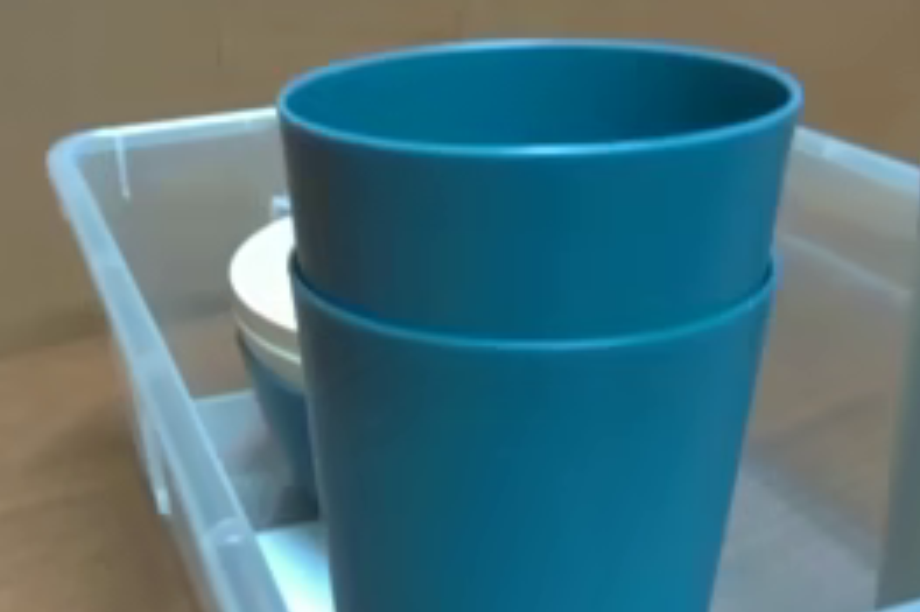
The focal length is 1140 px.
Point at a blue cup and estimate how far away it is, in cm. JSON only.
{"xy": [533, 176], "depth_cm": 16.0}
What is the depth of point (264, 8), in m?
0.586
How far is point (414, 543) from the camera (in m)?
0.203
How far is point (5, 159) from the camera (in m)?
0.568
